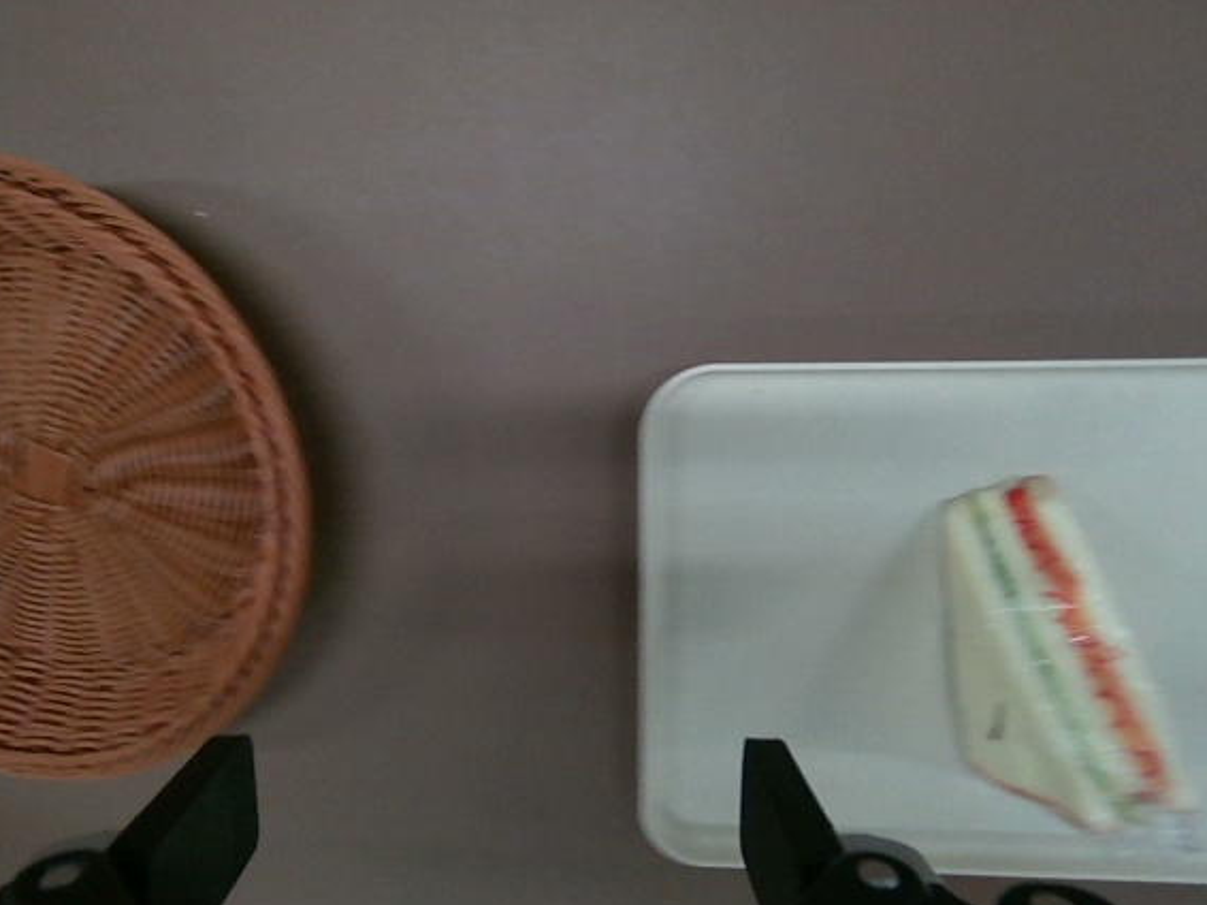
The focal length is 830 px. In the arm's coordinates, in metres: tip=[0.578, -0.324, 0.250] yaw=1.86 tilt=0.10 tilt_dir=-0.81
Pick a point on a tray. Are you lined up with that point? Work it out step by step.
Tray: pixel (794, 600)
Spot straight below the gripper: (585, 482)
Gap right in the picture ~ 0.103 m
Gap up in the picture ~ -0.059 m
Picture right, in the arm's axes = (cos(yaw), sin(yaw)) = (cos(1.86), sin(1.86)) = (-0.285, 0.958)
Picture up, in the arm's axes = (-sin(yaw), cos(yaw)) = (-0.958, -0.285)
Move = gap right * picture right + gap up * picture up = 0.103 * (-0.285, 0.958) + (-0.059) * (-0.958, -0.285) = (0.027, 0.115) m
Goal = tip + move = (0.578, -0.324) + (0.027, 0.115) = (0.605, -0.209) m
Length of the move = sqrt(0.027**2 + 0.115**2) = 0.118 m
Lined up (within 0.02 m)? 0.118 >= 0.02, so no
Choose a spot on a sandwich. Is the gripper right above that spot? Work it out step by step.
Sandwich: pixel (1054, 654)
Spot straight below the gripper: (585, 482)
Gap right in the picture ~ 0.199 m
Gap up in the picture ~ -0.059 m
Picture right, in the arm's axes = (cos(yaw), sin(yaw)) = (cos(1.86), sin(1.86)) = (-0.285, 0.958)
Picture up, in the arm's axes = (-sin(yaw), cos(yaw)) = (-0.958, -0.285)
Move = gap right * picture right + gap up * picture up = 0.199 * (-0.285, 0.958) + (-0.059) * (-0.958, -0.285) = (0.000, 0.207) m
Goal = tip + move = (0.578, -0.324) + (0.000, 0.207) = (0.578, -0.117) m
Length of the move = sqrt(0.000**2 + 0.207**2) = 0.207 m
Lined up (within 0.02 m)? 0.207 >= 0.02, so no
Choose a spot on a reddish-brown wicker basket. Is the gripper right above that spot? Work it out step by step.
Reddish-brown wicker basket: pixel (69, 462)
Spot straight below the gripper: (585, 482)
Gap right in the picture ~ -0.258 m
Gap up in the picture ~ 0.011 m
Picture right, in the arm's axes = (cos(yaw), sin(yaw)) = (cos(1.86), sin(1.86)) = (-0.285, 0.958)
Picture up, in the arm's axes = (-sin(yaw), cos(yaw)) = (-0.958, -0.285)
Move = gap right * picture right + gap up * picture up = -0.258 * (-0.285, 0.958) + 0.011 * (-0.958, -0.285) = (0.063, -0.250) m
Goal = tip + move = (0.578, -0.324) + (0.063, -0.250) = (0.641, -0.574) m
Length of the move = sqrt(0.063**2 + (-0.250)**2) = 0.258 m
Lined up (within 0.02 m)? 0.258 >= 0.02, so no
